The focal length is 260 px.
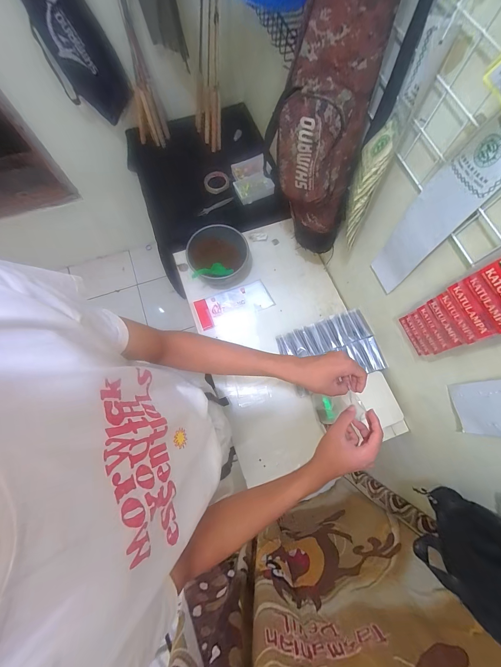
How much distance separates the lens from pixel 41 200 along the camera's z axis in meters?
1.243

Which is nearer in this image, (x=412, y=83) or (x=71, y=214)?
(x=412, y=83)

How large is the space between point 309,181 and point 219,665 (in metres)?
1.011

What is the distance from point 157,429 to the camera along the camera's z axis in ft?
1.090

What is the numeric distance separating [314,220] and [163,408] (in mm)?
611

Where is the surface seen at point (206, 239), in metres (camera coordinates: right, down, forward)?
(-0.148, -0.317, 0.864)

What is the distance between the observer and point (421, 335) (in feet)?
1.866

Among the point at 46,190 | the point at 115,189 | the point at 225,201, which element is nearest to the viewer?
the point at 225,201

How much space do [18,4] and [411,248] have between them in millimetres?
1176

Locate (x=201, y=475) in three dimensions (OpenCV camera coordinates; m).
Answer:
(-0.075, 0.220, 0.397)

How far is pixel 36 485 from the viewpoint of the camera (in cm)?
18.6

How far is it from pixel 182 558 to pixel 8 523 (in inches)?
11.32

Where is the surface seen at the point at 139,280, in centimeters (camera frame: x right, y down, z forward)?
(-71.5, -34.3, 165.6)

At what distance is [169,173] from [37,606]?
147.0 cm

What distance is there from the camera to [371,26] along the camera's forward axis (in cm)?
38.3

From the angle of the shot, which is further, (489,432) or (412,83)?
(489,432)

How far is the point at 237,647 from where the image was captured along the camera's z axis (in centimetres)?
50.9

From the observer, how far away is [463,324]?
1.480 ft

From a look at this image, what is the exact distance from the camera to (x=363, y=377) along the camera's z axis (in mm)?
467

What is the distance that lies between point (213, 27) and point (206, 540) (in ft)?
5.017

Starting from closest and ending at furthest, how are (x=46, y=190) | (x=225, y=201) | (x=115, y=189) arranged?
(x=225, y=201) < (x=46, y=190) < (x=115, y=189)

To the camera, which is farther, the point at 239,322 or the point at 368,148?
the point at 239,322

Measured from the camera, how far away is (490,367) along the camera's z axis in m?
0.472
